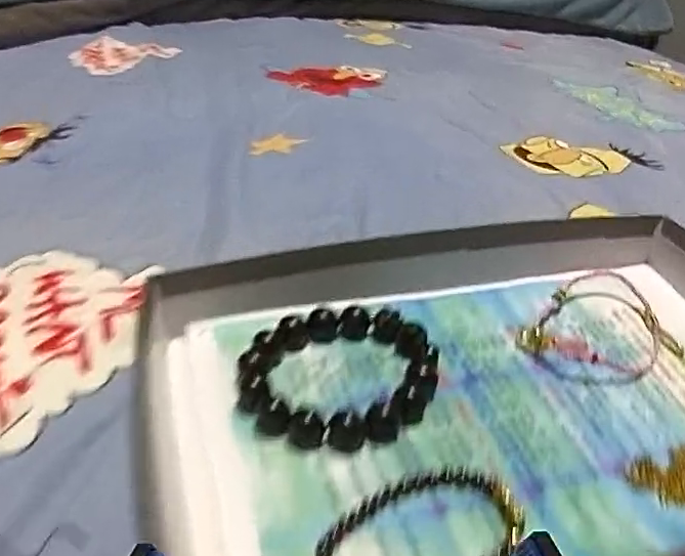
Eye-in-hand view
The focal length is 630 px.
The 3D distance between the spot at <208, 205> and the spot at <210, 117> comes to 0.185 m.
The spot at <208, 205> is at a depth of 0.407 m.
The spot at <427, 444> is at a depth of 0.239 m.
